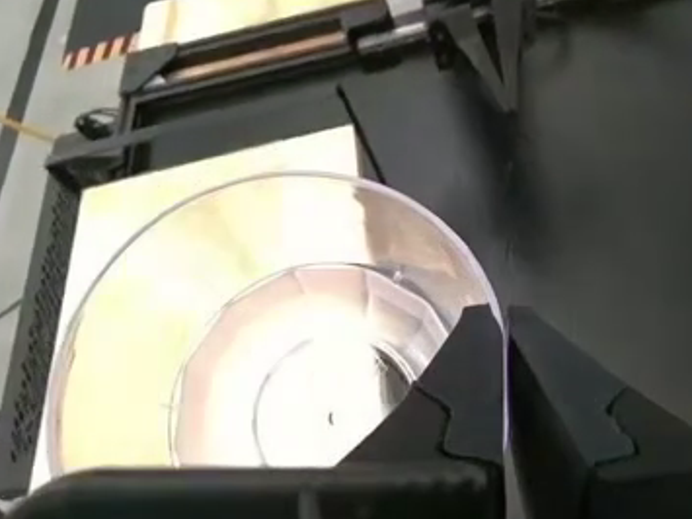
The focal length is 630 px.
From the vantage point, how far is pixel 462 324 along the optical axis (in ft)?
0.31

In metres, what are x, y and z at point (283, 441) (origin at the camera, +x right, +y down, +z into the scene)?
(-0.014, 0.042, 0.152)

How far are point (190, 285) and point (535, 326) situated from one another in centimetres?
8.6

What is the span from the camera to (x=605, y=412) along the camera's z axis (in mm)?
65

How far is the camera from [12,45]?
7.455ft

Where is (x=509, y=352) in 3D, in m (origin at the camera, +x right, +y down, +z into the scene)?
(0.023, 0.013, 0.087)

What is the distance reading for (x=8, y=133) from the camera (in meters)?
2.08

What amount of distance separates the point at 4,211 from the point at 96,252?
5.569 ft

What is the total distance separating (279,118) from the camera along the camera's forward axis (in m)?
0.64

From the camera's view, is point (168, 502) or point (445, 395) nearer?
point (168, 502)

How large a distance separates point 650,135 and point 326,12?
359 mm

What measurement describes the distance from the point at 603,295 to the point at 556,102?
7.51 inches

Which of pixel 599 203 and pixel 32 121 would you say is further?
pixel 32 121

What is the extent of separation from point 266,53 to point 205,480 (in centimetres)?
67.5

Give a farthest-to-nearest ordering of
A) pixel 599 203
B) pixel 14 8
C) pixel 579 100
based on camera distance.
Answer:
1. pixel 14 8
2. pixel 579 100
3. pixel 599 203

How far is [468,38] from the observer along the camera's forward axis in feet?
1.30

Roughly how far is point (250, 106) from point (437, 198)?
0.776 ft

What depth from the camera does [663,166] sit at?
18.90 inches

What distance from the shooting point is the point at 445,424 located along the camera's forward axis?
65mm

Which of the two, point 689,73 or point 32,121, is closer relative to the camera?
point 689,73

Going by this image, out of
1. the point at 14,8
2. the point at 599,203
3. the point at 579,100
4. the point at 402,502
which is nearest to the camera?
the point at 402,502

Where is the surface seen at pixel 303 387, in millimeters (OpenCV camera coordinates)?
(-9, 30, 155)

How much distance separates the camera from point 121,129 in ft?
2.20
